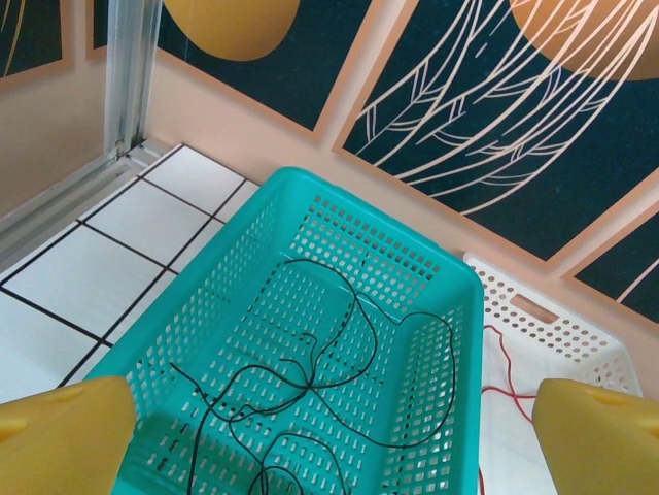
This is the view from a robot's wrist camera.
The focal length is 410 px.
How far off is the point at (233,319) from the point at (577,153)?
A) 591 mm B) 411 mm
B)
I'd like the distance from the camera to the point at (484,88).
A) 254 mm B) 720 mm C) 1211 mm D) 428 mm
D)
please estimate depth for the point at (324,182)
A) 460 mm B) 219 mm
A)
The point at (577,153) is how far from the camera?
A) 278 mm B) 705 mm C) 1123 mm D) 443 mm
D)
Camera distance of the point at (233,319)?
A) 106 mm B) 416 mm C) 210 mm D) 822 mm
B)
